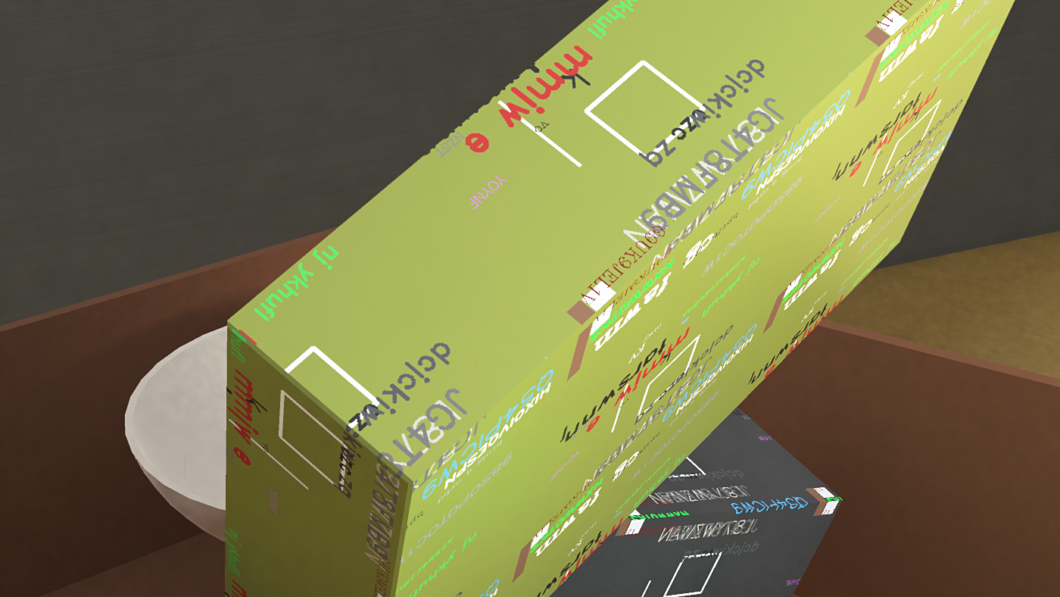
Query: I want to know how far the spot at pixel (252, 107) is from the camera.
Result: Somewhere near 314 centimetres.
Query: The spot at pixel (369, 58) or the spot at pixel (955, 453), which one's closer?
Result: the spot at pixel (955, 453)
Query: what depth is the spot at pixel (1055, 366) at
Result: I'd estimate 324 centimetres.
